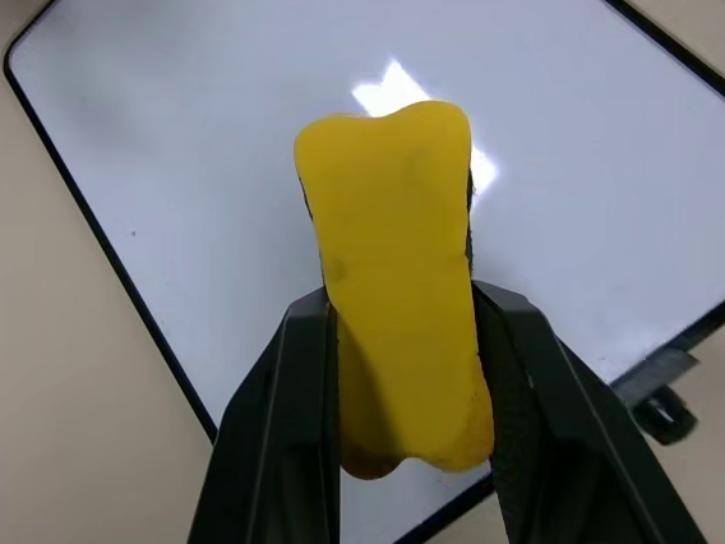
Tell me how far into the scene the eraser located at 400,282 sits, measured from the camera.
Approximately 87 mm.
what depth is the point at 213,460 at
Estimated at 63 mm.
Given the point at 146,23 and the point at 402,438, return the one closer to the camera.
the point at 402,438
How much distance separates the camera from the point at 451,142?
About 91 mm.
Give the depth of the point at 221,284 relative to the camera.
184 mm or so.
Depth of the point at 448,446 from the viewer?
Depth: 84 mm.
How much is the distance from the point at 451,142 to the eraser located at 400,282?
Best guess: 27 mm.
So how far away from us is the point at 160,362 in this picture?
The point at 160,362 sits about 188 mm away.
